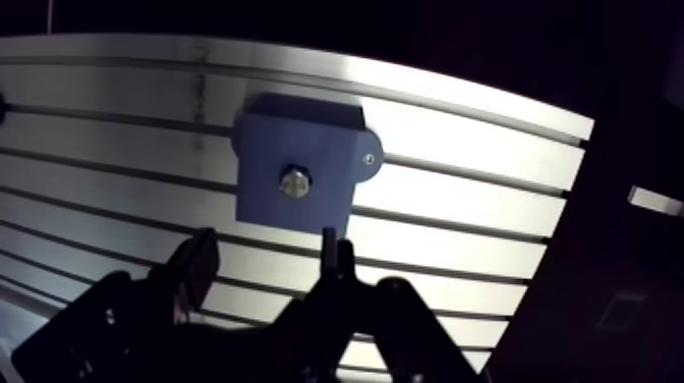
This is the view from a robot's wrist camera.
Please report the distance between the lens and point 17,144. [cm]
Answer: 30.6
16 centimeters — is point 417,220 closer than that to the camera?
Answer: No
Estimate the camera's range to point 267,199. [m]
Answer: 0.247
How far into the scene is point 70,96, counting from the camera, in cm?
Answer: 28.6
